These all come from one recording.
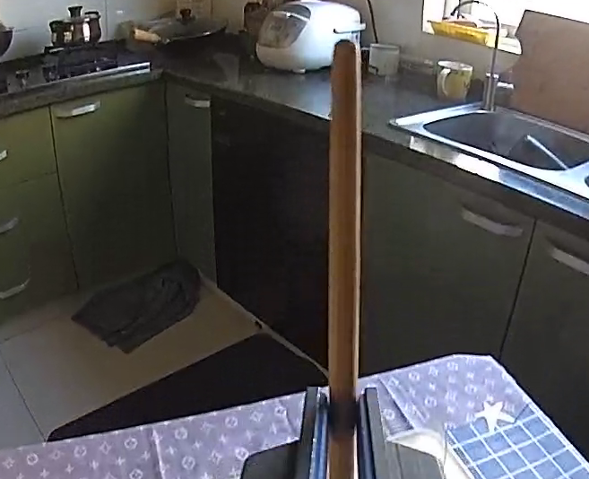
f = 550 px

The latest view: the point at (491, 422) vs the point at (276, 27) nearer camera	the point at (491, 422)
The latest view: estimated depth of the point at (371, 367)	137 cm
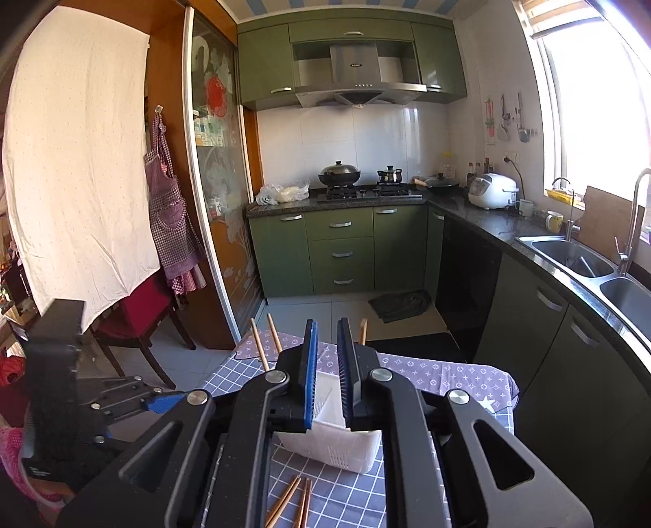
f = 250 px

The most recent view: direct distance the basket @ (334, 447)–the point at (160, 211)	127 cm
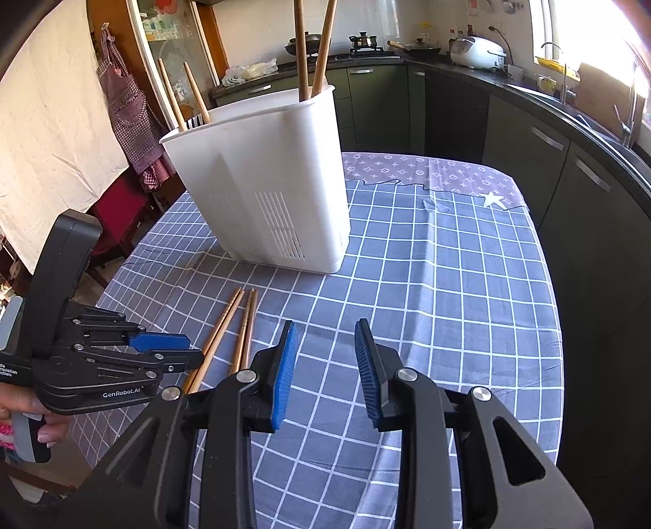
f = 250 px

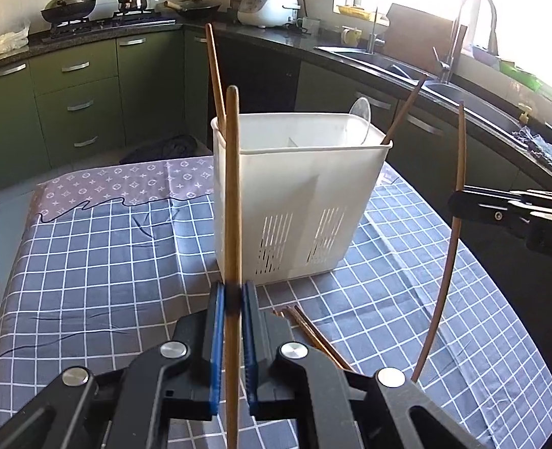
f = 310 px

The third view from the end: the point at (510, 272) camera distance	76 cm
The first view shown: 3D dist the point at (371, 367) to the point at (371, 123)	61 cm
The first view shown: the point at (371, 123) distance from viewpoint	118 cm
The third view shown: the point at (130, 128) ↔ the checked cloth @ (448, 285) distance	139 cm
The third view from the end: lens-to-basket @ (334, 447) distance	23 cm
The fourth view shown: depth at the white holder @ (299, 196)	24 cm
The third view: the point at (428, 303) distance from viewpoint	20 cm
